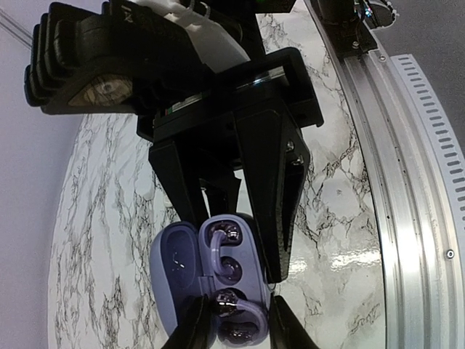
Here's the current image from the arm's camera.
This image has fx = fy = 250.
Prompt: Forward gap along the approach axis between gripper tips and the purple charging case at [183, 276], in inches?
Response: The approach depth from the fingertips to the purple charging case at [183, 276] is about 0.4 inches.

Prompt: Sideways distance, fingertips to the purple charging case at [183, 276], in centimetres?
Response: In the left-right direction, the purple charging case at [183, 276] is displaced from the claw by 2.4 centimetres to the left.

